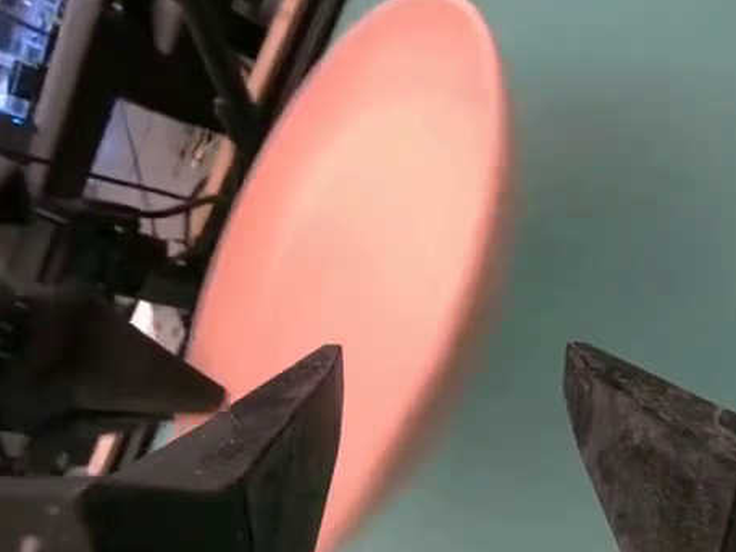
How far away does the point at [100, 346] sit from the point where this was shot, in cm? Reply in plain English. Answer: The range from the camera to the point at [100, 346] is 22.7 cm.
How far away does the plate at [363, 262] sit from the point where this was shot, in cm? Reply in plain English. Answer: The range from the camera to the plate at [363, 262] is 18.7 cm.
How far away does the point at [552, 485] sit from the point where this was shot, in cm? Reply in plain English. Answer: The range from the camera to the point at [552, 485] is 17.6 cm.
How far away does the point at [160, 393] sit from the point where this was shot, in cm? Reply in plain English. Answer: The range from the camera to the point at [160, 393] is 22.6 cm.
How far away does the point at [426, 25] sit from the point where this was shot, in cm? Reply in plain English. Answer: The range from the camera to the point at [426, 25] is 15.8 cm.
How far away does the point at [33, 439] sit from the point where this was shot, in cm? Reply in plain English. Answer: The range from the camera to the point at [33, 439] is 21.9 cm.
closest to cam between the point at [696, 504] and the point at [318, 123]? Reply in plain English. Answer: Comparing the point at [696, 504] with the point at [318, 123], the nearer to the camera is the point at [696, 504].
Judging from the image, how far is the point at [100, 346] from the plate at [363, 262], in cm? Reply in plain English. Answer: The point at [100, 346] and the plate at [363, 262] are 12.1 cm apart.
